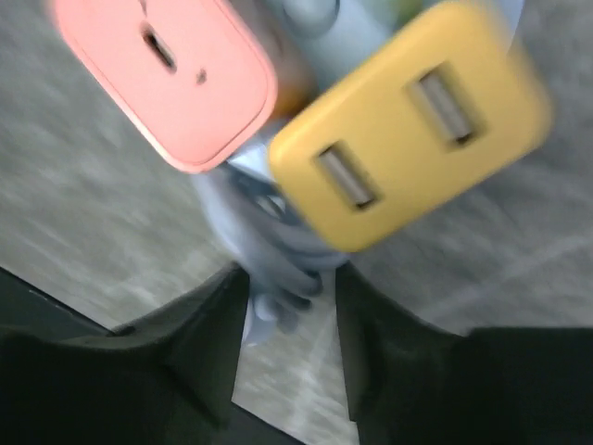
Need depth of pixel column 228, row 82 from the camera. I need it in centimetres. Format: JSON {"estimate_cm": 6.5}
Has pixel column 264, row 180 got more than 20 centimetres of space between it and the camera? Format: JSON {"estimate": false}
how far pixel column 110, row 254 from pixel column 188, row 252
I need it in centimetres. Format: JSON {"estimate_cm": 5.3}
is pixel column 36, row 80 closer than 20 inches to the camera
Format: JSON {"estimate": true}
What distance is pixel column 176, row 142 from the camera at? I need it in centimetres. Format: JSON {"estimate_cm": 7.2}
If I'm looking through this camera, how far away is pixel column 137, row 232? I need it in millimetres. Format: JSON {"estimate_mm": 192}
